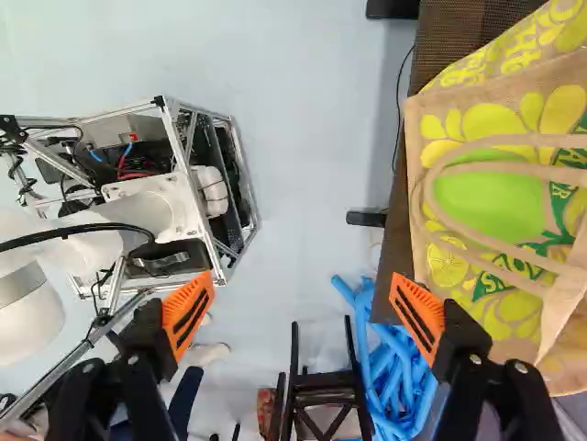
(1) At what distance from the camera does point 215,159 appear (centimeters)? Digits only.
Solution: 80.4
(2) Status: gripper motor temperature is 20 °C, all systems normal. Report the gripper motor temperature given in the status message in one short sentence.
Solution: The gripper motor temperature is 20 °C.
(3) What depth would a depth sensor at the camera report for the bag at 495,206 (centimeters)? Digits only.
Solution: 36.1
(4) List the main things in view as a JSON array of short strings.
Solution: ["tote bag", "robot arm", "metal-framed robot base", "gripper fingers", "blue tubes", "dark chair or stool", "floor"]
(5) camera to point 301,125 distance pls
Measure in centimeters. Digits only.
Solution: 105.6
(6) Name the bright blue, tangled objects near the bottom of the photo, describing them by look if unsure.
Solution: a pile of blue tubes
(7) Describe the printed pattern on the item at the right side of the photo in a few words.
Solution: yellow and green fruit and leaf-like shapes
(8) What is the Euclidean distance between the bag at 495,206 and point 215,159 (centimeters)? Digits only.
Solution: 80.7
